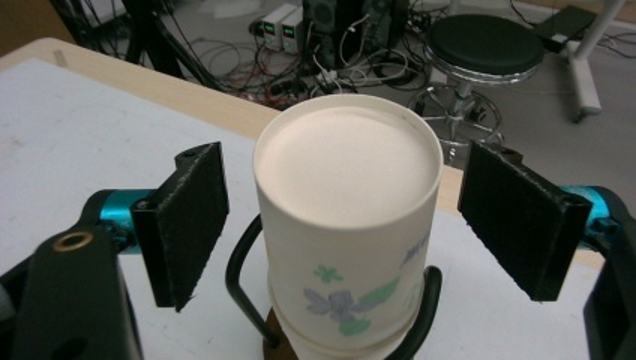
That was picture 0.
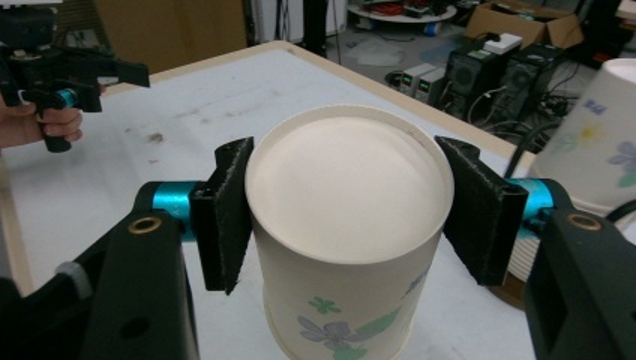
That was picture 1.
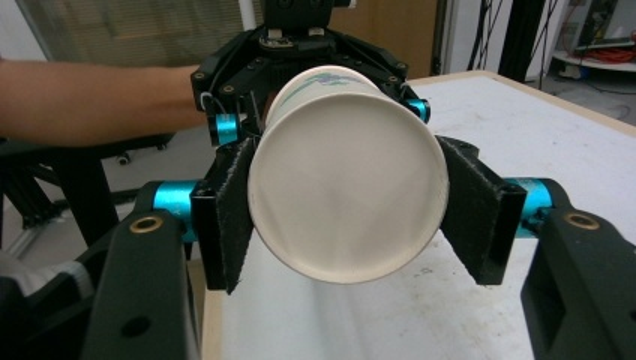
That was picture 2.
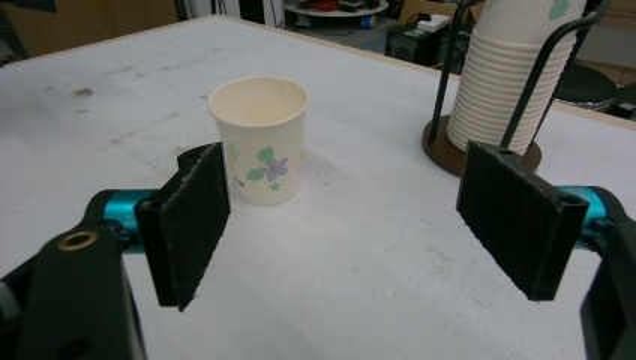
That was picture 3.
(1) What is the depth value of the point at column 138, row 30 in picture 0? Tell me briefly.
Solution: It's 125.6 centimeters away.
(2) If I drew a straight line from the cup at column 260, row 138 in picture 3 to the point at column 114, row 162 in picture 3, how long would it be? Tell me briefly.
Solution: Roughly 17.7 centimeters in a straight line.
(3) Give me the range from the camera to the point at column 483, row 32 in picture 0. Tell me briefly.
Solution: It's about 91.1 centimeters away.
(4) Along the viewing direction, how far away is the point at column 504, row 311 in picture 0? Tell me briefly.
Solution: Maybe 24.7 centimeters.
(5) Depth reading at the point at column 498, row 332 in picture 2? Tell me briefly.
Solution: Somewhere near 21.4 centimeters.
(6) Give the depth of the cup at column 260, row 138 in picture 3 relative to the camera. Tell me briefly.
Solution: 21.2 centimeters or so.
